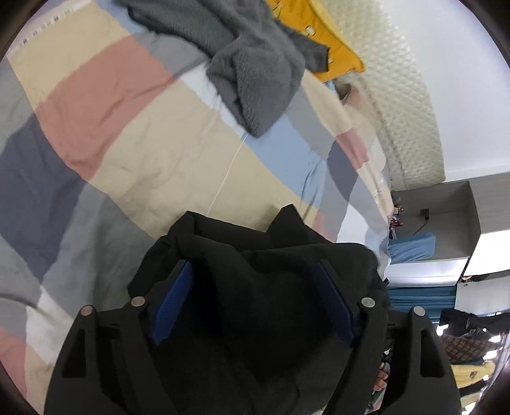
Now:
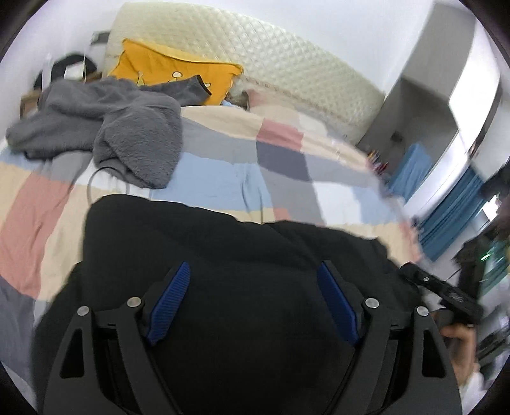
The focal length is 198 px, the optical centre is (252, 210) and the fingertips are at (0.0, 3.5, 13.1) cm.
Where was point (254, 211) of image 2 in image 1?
[304, 202]
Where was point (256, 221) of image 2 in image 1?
[301, 212]
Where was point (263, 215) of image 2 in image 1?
[308, 212]
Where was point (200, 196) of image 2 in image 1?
[277, 163]
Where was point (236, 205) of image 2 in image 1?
[296, 187]
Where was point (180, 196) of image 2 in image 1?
[264, 154]
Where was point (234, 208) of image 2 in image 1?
[294, 189]
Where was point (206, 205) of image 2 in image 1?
[278, 175]
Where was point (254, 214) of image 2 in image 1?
[303, 204]
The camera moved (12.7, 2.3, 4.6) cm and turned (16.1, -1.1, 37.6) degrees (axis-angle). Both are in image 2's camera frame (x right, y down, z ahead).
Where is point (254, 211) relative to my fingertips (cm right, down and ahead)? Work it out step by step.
In image 1: (304, 202)
Lens distortion: small
Without the rotation = (304, 202) rotated by (-16.1, 1.1, -37.6) degrees = (310, 222)
Disparity in x = 310 - 254 = 56 px
Pixels from centre = 310 - 252 = 58 px
Depth = (focal length × move right - pixels from centre × move ahead) / disparity = (198 × 12.7 - 58 × 4.6) / 56 = (2514.6 - 266.8) / 56 = 2247.8 / 56 = 40.1 cm
Right of the camera = (x - centre x) × depth / focal length = (254 - 252) × 40.1 / 198 = 0.4 cm
Down from the camera = (y - centre y) × depth / focal length = (211 - 210) × 40.1 / 198 = 0.2 cm
From the fingertips = (right, down, depth) - fingertips = (0.4, 0.2, 40.1) - (0.0, 3.5, 13.1) = (0.4, -3.3, 27.0) cm
Would closing now pinch that exact spot? no
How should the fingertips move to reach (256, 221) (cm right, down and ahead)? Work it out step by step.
In image 1: (301, 212)
Lens distortion: small
Without the rotation = (301, 212) rotated by (-16.1, 1.1, -37.6) degrees = (315, 232)
Disparity in x = 315 - 256 = 59 px
Pixels from centre = 315 - 252 = 63 px
Depth = (focal length × move right - pixels from centre × move ahead) / disparity = (198 × 12.7 - 63 × 4.6) / 59 = (2514.6 - 289.8) / 59 = 2224.8 / 59 = 37.7 cm
Right of the camera = (x - centre x) × depth / focal length = (256 - 252) × 37.7 / 198 = 0.8 cm
Down from the camera = (y - centre y) × depth / focal length = (221 - 210) × 37.7 / 198 = 2.1 cm
From the fingertips = (right, down, depth) - fingertips = (0.8, 2.1, 37.7) - (0.0, 3.5, 13.1) = (0.8, -1.4, 24.6) cm
Would closing now pinch that exact spot? no
